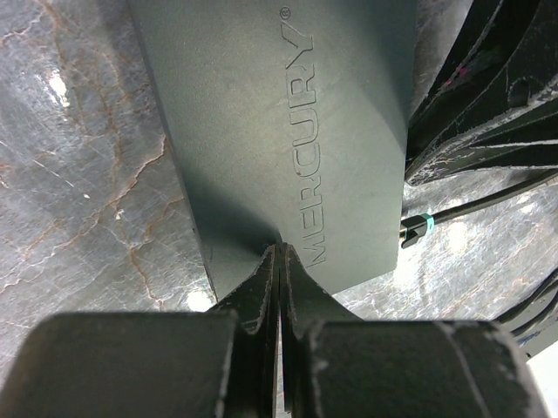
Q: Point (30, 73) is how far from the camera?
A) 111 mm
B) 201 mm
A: A) 111 mm
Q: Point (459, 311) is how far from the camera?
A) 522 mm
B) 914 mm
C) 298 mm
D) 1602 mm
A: C) 298 mm
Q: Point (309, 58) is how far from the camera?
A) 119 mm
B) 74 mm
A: A) 119 mm
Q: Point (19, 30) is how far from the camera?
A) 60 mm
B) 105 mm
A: B) 105 mm
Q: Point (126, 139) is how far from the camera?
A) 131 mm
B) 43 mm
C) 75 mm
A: A) 131 mm
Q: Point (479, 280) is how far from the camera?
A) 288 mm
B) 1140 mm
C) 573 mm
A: A) 288 mm
